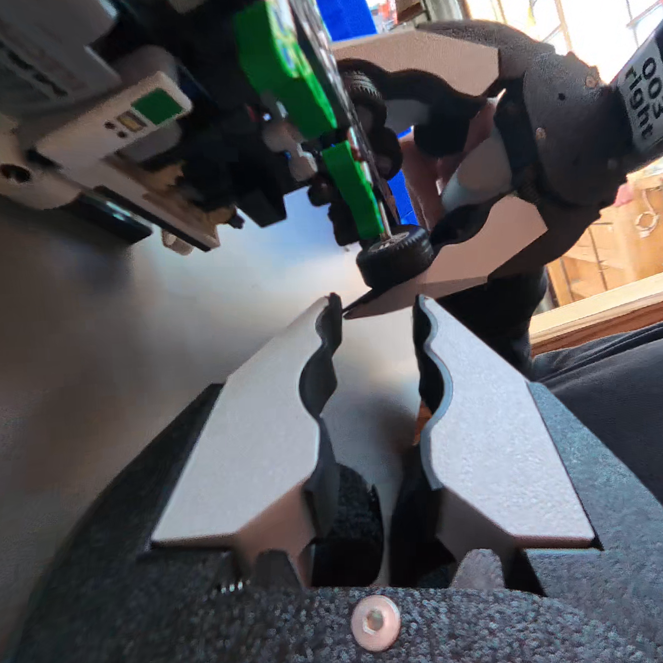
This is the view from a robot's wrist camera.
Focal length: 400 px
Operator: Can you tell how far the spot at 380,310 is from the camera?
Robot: 16.7 cm
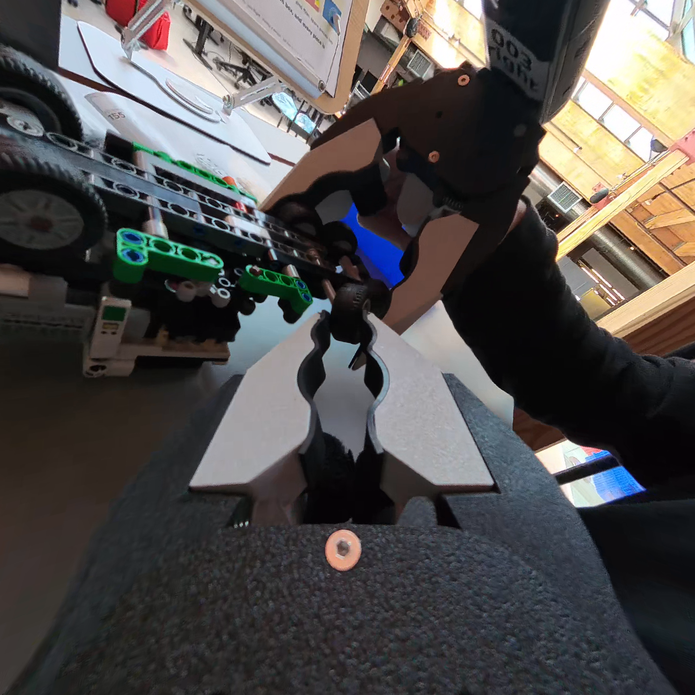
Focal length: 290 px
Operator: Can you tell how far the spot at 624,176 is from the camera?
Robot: 496.2 cm
